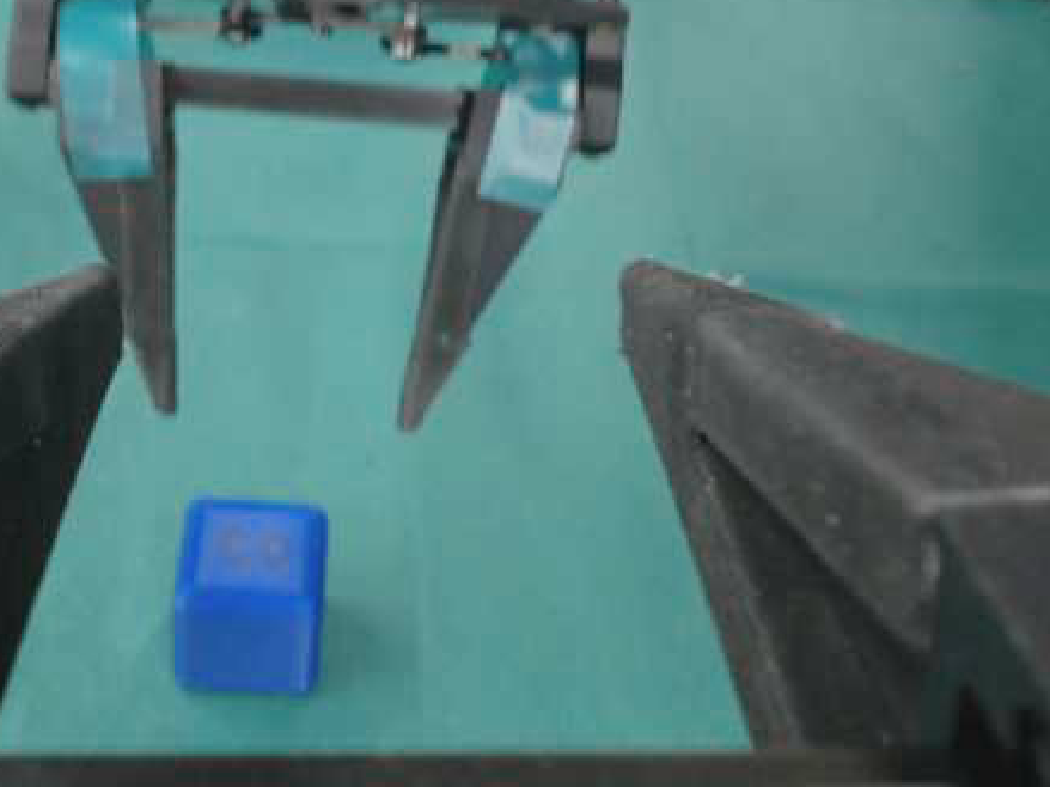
> I want to know how far the blue block @ [252, 558] is from the camera.
410 mm
> Does a 60 mm opening suffice to grasp the blue block @ [252, 558] across its width?
yes
> How far does the camera sit from the green cloth @ [907, 163]?
655 mm
